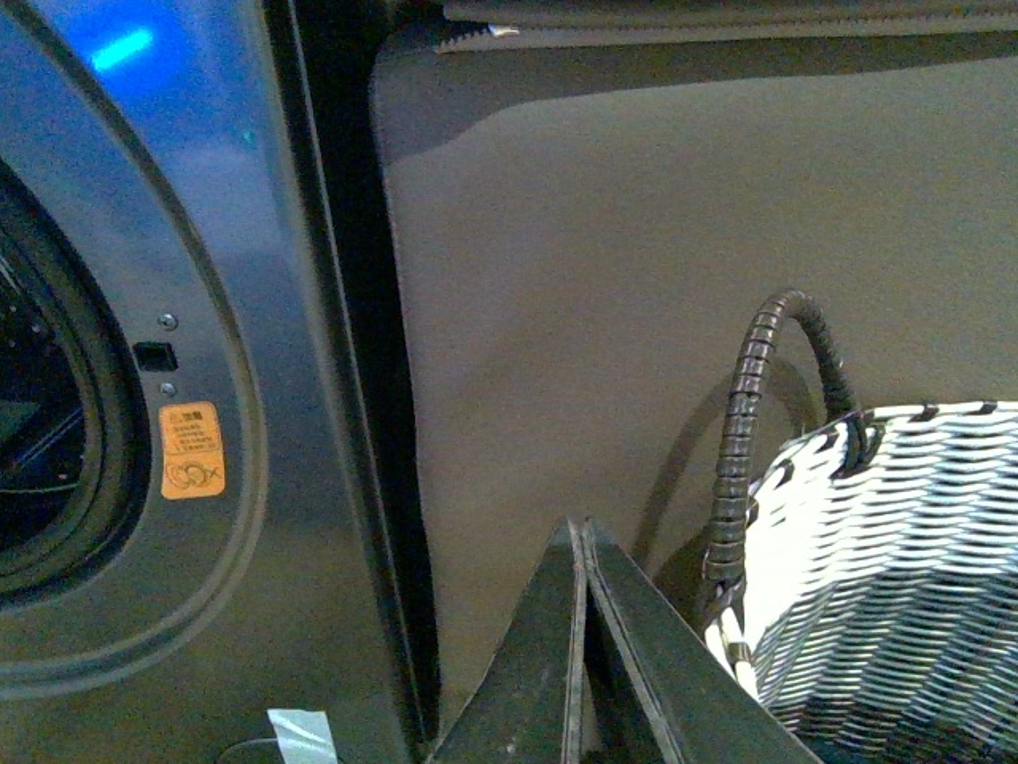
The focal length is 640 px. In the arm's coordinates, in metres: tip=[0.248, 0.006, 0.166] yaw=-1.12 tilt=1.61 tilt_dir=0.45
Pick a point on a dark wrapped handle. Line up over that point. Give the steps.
Dark wrapped handle: pixel (748, 416)
Spot straight below the gripper: (559, 531)
Error right in the picture ≈ 0.066 m
Error up in the picture ≈ 0.093 m
Picture right, in the arm's axes = (cos(yaw), sin(yaw)) = (cos(-1.12), sin(-1.12)) = (0.436, -0.900)
Picture up, in the arm's axes = (-sin(yaw), cos(yaw)) = (0.900, 0.436)
Move = error right × picture right + error up × picture up = 0.066 × (0.436, -0.900) + 0.093 × (0.900, 0.436) = (0.112, -0.019) m
Goal = tip + move = (0.248, 0.006) + (0.112, -0.019) = (0.360, -0.013) m
Distance to move = √(0.112² + (-0.019)²) = 0.114 m
Lined up already (within 0.02 m)? 0.114 ≥ 0.02, so no
